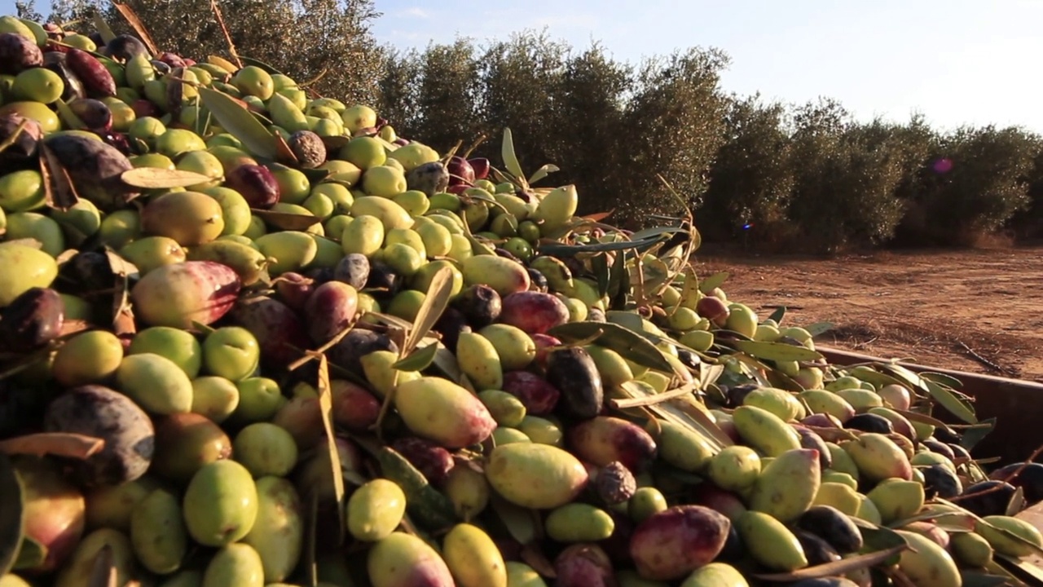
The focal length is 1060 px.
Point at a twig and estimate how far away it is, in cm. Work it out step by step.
Location: (651, 399)
Edge pixels: (610, 405), (693, 390)
Apparent span = sqrt((693 - 610)^2 + (405 - 390)^2) = 84 px
Physical span: about 2.4 cm
Depth = focal length * physical span / apparent span = 1060 * 2.4 / 84 = 30.3 cm
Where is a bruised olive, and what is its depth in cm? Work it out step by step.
Location: (105, 427)
Edge pixels: (63, 394), (144, 473)
Apparent span = sqrt((144 - 63)^2 + (473 - 394)^2) = 113 px
Physical span: about 2.4 cm
Depth = focal length * physical span / apparent span = 1060 * 2.4 / 113 = 22.5 cm
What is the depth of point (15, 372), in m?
0.233
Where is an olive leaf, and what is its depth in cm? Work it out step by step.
Location: (332, 439)
Edge pixels: (319, 353), (342, 541)
Apparent span = sqrt((342 - 319)^2 + (541 - 353)^2) = 189 px
Physical span: about 4.4 cm
Depth = focal length * physical span / apparent span = 1060 * 4.4 / 189 = 24.7 cm
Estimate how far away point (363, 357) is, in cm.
27.2
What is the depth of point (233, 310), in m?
0.276
